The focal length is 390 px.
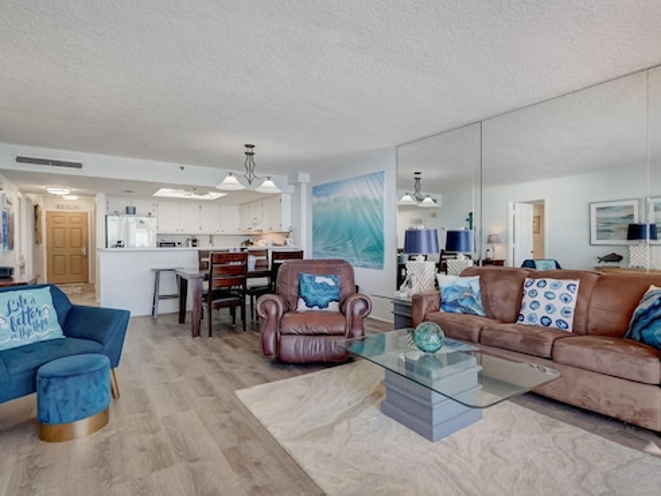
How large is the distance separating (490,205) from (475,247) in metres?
0.50

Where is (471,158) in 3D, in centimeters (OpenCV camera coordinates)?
(162, -102, 431)

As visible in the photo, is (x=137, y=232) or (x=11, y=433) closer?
(x=11, y=433)

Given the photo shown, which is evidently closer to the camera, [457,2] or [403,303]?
[457,2]

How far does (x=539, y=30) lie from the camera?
229 centimetres

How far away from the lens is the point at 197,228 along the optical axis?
30.0 ft

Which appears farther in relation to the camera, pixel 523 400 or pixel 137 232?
pixel 137 232

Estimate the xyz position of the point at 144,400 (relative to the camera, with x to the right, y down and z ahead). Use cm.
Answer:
(-134, 111, 289)

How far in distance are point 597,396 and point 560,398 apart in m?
0.23

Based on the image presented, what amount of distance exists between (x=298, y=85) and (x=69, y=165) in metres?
4.30

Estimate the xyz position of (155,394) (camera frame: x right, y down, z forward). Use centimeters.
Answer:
(-132, 110, 301)

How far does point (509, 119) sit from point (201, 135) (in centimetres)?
355

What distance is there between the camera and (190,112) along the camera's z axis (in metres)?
3.99

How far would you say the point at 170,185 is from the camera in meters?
6.70

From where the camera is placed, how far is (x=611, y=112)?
10.4 ft

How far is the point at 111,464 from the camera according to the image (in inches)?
82.0

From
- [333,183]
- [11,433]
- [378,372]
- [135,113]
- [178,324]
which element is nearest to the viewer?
[11,433]

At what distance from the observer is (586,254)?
132 inches

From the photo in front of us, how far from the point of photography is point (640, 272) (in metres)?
3.03

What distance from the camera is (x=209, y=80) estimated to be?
125 inches

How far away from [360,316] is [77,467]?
87.6 inches

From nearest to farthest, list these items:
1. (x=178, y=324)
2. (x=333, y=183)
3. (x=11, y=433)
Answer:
1. (x=11, y=433)
2. (x=178, y=324)
3. (x=333, y=183)

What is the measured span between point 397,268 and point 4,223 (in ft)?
18.0
